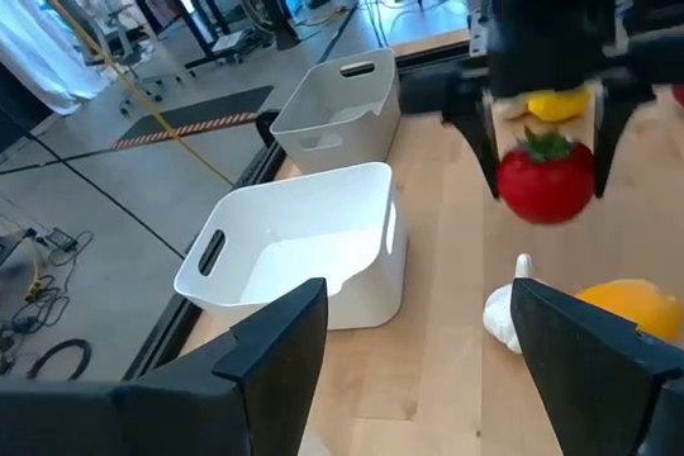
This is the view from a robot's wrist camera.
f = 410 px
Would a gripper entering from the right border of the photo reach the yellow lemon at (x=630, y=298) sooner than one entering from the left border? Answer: yes
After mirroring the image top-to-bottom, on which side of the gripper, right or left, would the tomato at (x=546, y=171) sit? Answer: right
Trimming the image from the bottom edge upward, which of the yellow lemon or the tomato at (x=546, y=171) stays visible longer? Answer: the tomato
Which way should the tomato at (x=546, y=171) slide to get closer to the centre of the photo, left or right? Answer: left
